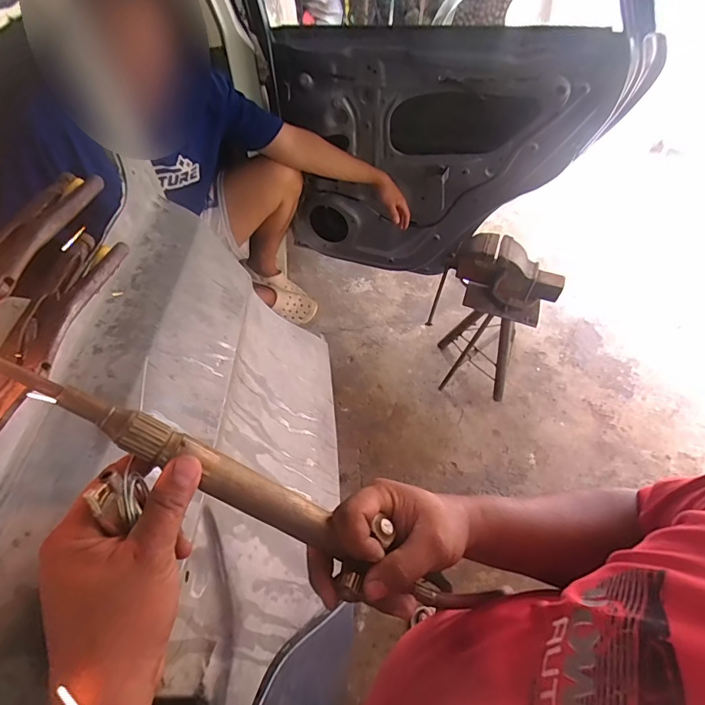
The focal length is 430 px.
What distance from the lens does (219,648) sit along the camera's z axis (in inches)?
16.76

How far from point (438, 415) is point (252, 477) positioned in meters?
1.417

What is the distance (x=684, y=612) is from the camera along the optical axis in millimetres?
216

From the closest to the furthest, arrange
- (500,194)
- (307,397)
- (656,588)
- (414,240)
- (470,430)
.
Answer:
(656,588) < (307,397) < (500,194) < (414,240) < (470,430)

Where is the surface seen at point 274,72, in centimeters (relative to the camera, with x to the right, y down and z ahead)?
(-20.8, -74.6, 115.8)

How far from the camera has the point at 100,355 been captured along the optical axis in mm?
397

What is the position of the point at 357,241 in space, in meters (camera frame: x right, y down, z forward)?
(0.017, -0.387, 1.516)

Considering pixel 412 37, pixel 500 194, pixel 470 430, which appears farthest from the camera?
pixel 470 430

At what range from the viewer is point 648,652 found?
0.690 feet

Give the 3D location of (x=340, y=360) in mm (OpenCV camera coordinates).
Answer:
(-50, 31, 1802)

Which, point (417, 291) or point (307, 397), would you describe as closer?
point (307, 397)

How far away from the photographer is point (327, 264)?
6.772 ft

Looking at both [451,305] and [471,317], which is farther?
[451,305]

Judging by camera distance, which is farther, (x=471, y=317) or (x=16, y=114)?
(x=471, y=317)

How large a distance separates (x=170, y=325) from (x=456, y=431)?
1357mm

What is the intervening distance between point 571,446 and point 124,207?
1594 mm

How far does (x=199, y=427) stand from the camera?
432 mm

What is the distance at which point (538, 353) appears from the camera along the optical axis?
1837 millimetres

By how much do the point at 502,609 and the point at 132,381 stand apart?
0.377 metres

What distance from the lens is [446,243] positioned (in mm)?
1438

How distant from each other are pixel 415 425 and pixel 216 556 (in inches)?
50.27

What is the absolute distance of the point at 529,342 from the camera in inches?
73.82

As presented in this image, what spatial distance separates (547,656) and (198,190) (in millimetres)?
1155
